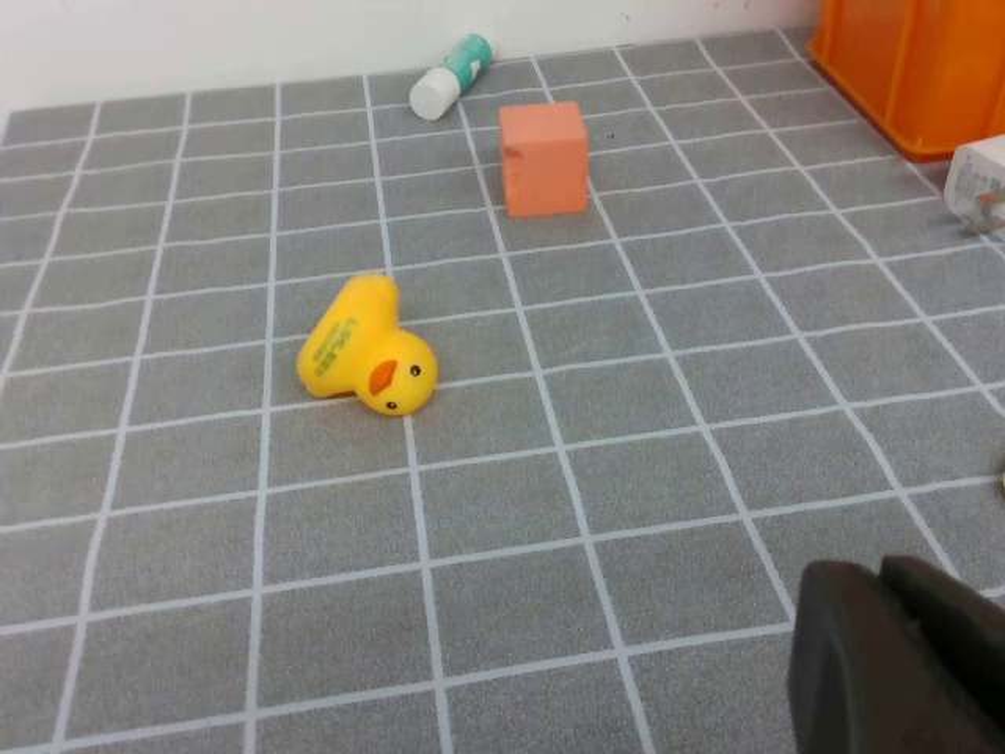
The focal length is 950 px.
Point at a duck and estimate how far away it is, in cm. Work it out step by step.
Location: (357, 352)
Edge pixels: (322, 317), (433, 391)
Size in pixels = √((433 - 322)² + (391 - 317)²) = 133 px
True size ≈ 4.5 cm
Depth = focal length · true size / size in pixels = 950 · 4.5 / 133 = 32.1 cm
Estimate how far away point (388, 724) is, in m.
0.246
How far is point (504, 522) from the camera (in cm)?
29.5
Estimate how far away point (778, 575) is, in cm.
27.4
